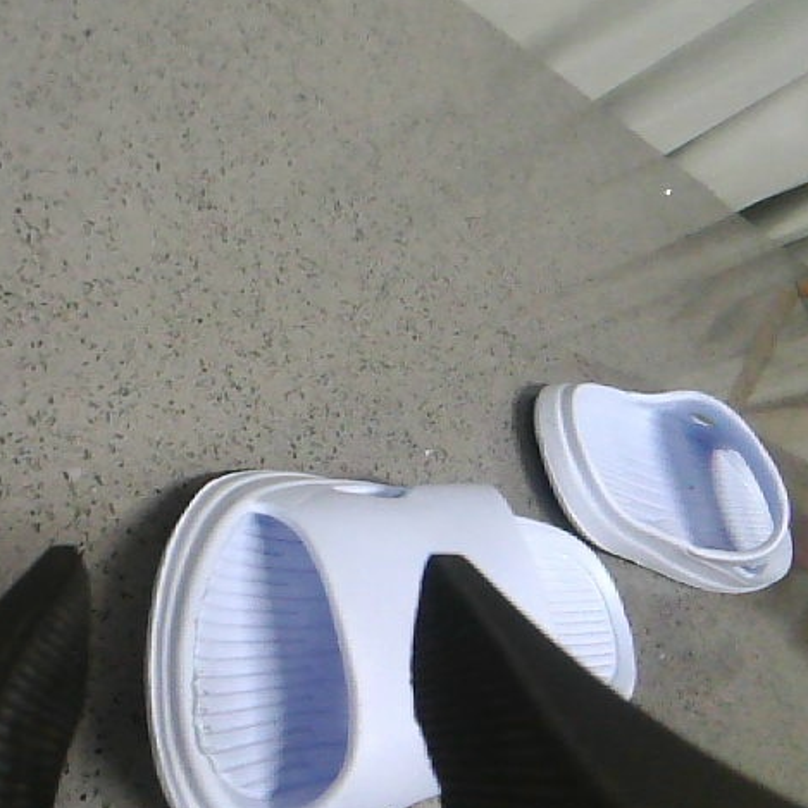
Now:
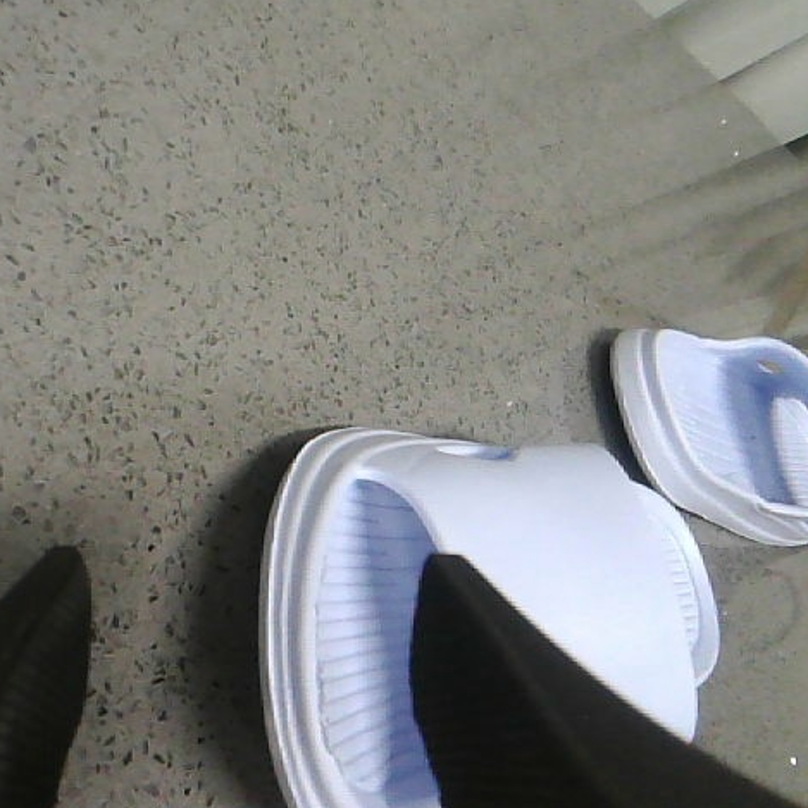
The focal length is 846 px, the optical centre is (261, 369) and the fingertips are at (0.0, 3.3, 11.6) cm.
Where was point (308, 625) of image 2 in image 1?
[186, 641]
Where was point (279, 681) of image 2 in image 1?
[159, 689]
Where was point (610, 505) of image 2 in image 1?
[494, 538]
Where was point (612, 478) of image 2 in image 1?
[498, 514]
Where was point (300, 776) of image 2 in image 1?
[177, 777]
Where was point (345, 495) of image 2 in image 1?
[238, 528]
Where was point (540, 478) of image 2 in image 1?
[428, 513]
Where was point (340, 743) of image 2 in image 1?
[226, 750]
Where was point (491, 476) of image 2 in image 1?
[382, 512]
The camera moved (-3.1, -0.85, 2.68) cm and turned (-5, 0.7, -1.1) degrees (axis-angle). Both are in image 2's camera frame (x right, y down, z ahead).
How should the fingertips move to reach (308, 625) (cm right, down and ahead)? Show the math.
Match in image 1: (186, 641)
Lens distortion: small
Corrected for the turn = (186, 641) rotated by (5, -0.7, 1.1) degrees = (173, 560)
Parallax in x = 173 - 308 = -135 px
Pixels from centre = 173 - 261 = -88 px
Depth = (focal length * move right - pixels from centre * move ahead) / parallax = (846 * (-3.1) - (-88) * 2.68) / (-135) = (-2622.6 - (-235.84)) / (-135) = -2386.76 / (-135) = 17.7 cm
Right of the camera = (x - centre x) * depth / focal length = (308 - 261) * 17.7 / 846 = 1.0 cm
Down from the camera = (y - centre y) * depth / focal length = (625 - 369) * 17.7 / 846 = 5.4 cm
From the fingertips = (right, down, depth) - fingertips = (1.0, 5.4, 17.7) - (0.0, 3.3, 11.6) = (1.0, 2.1, 6.1) cm
Is that point where the fingertips would close? no
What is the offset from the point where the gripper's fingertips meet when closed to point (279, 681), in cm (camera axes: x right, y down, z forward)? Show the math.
Match in image 1: (159, 689)
Lens distortion: small
Corrected for the turn = (159, 689) rotated by (5, -0.7, 1.1) degrees = (146, 605)
Parallax in x = 146 - 279 = -133 px
Pixels from centre = 146 - 261 = -115 px
Depth = (focal length * move right - pixels from centre * move ahead) / parallax = (846 * (-3.1) - (-115) * 2.68) / (-133) = (-2622.6 - (-308.2)) / (-133) = -2314.4 / (-133) = 17.4 cm
Right of the camera = (x - centre x) * depth / focal length = (279 - 261) * 17.4 / 846 = 0.4 cm
Down from the camera = (y - centre y) * depth / focal length = (681 - 369) * 17.4 / 846 = 6.4 cm
From the fingertips = (right, down, depth) - fingertips = (0.4, 6.4, 17.4) - (0.0, 3.3, 11.6) = (0.4, 3.1, 5.8) cm
Is that point where the fingertips would close? no
